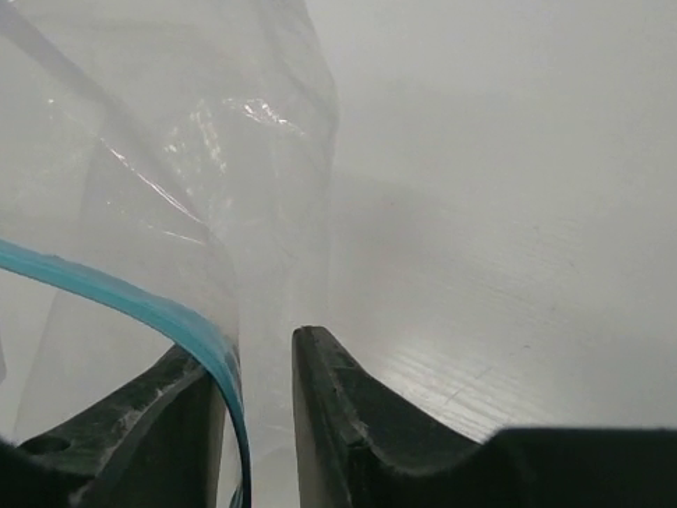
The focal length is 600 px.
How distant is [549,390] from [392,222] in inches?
5.20

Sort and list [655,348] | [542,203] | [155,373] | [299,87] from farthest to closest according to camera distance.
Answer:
1. [299,87]
2. [542,203]
3. [655,348]
4. [155,373]

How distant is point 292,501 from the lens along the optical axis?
337mm

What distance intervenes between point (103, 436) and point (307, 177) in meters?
0.344

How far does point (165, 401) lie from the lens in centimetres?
8.9

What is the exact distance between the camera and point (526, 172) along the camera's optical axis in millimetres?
379

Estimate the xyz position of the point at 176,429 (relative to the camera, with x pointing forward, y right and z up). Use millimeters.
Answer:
(87, -24, -26)

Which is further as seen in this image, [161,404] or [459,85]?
[459,85]

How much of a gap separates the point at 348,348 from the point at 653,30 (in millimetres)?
271

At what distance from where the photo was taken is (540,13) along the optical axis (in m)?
0.417

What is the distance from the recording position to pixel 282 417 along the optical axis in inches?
14.01

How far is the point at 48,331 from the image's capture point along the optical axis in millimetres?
418

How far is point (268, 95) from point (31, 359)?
0.260 m

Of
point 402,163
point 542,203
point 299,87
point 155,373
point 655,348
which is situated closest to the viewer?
point 155,373

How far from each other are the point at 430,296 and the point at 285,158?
141mm

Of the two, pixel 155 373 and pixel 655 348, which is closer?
pixel 155 373

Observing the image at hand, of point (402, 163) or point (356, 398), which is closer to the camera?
point (356, 398)

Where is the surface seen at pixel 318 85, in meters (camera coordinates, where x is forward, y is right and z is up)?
(0.438, -0.015, 0.121)

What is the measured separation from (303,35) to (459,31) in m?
0.114

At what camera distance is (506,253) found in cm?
36.4

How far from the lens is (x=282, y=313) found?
14.96 inches

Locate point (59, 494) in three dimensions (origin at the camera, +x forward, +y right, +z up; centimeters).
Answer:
(4.2, -2.1, -1.8)

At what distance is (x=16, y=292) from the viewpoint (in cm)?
43.9
